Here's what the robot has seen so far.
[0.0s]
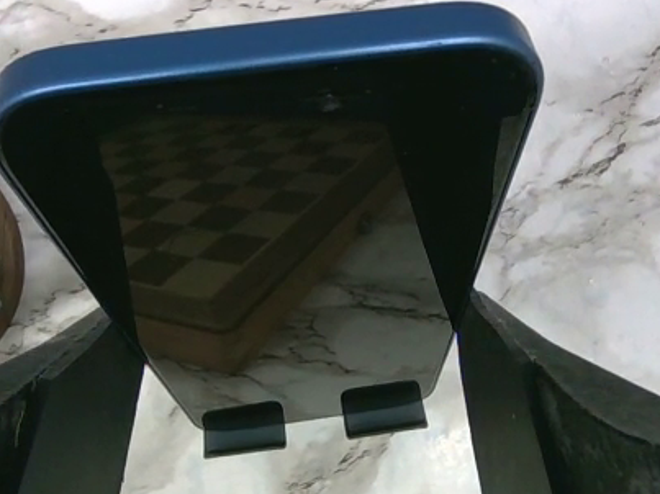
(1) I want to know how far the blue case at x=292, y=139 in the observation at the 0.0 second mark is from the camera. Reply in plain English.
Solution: The depth of the blue case at x=292, y=139 in the observation at the 0.0 second mark is 8.3 centimetres.
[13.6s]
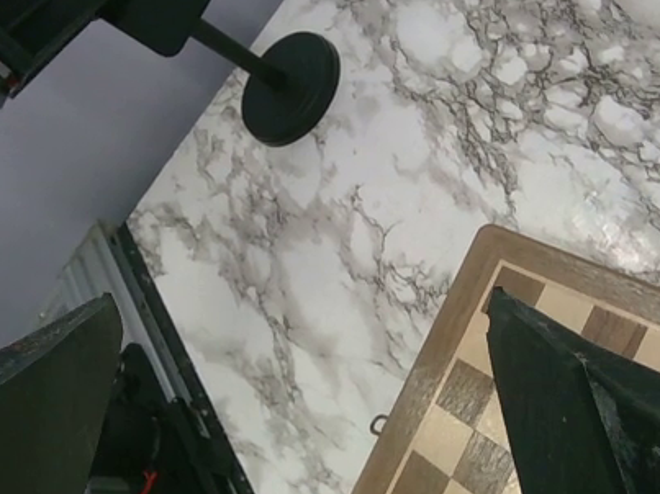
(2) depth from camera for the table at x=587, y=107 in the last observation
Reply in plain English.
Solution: The table at x=587, y=107 in the last observation has a depth from the camera of 40.7 centimetres.
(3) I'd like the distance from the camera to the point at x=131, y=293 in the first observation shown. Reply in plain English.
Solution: The point at x=131, y=293 in the first observation shown lies at roughly 11.5 centimetres from the camera.
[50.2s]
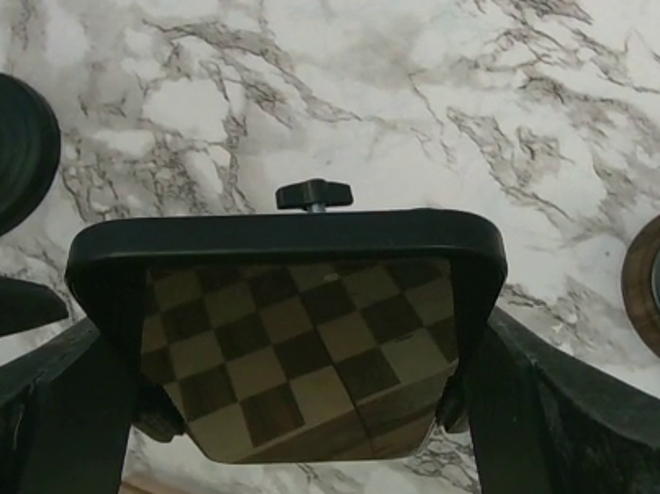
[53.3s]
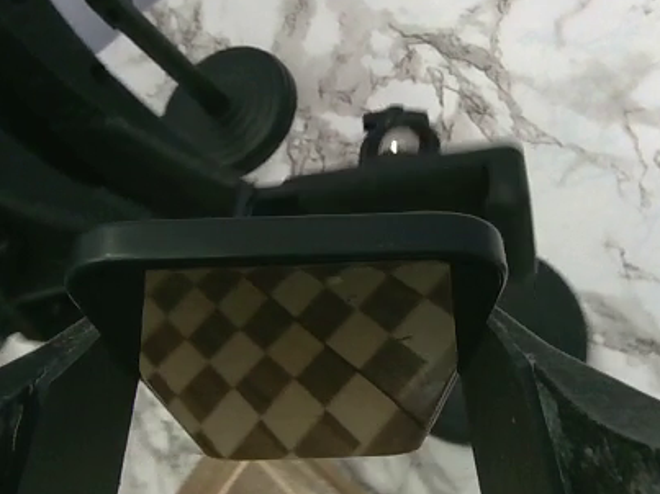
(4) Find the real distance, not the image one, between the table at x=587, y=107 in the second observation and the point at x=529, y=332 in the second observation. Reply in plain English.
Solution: The distance from the table at x=587, y=107 in the second observation to the point at x=529, y=332 in the second observation is 33.6 centimetres.
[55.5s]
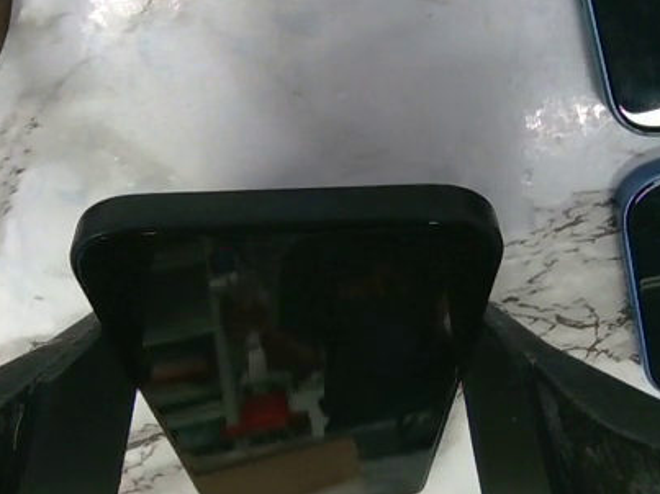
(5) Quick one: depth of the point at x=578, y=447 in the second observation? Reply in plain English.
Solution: The camera's distance to the point at x=578, y=447 in the second observation comes out to 9.3 centimetres.
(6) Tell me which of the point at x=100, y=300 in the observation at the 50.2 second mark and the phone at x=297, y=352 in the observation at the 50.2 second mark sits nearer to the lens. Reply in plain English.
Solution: Of the point at x=100, y=300 in the observation at the 50.2 second mark and the phone at x=297, y=352 in the observation at the 50.2 second mark, the shallower in depth is the point at x=100, y=300 in the observation at the 50.2 second mark.
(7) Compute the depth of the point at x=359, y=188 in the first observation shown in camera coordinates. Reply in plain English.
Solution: The distance between the lens and the point at x=359, y=188 in the first observation shown is 9.5 centimetres.
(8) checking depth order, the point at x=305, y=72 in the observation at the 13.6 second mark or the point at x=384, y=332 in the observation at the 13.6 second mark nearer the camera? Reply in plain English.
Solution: The nearer to the camera, of the point at x=305, y=72 in the observation at the 13.6 second mark and the point at x=384, y=332 in the observation at the 13.6 second mark, is the point at x=384, y=332 in the observation at the 13.6 second mark.
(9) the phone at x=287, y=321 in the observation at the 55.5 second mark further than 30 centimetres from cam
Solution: no
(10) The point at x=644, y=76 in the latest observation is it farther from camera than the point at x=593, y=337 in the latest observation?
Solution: no
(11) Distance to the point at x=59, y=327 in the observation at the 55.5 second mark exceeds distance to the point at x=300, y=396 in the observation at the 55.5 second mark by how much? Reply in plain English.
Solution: Compared with the point at x=300, y=396 in the observation at the 55.5 second mark, the point at x=59, y=327 in the observation at the 55.5 second mark is farther from the lens by 5.4 centimetres.
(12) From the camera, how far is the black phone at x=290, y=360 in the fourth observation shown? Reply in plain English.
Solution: The black phone at x=290, y=360 in the fourth observation shown has a depth from the camera of 13.1 centimetres.
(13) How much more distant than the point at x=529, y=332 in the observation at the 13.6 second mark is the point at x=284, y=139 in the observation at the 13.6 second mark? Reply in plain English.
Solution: Relative to the camera, the point at x=284, y=139 in the observation at the 13.6 second mark is deeper than the point at x=529, y=332 in the observation at the 13.6 second mark by 46.3 centimetres.
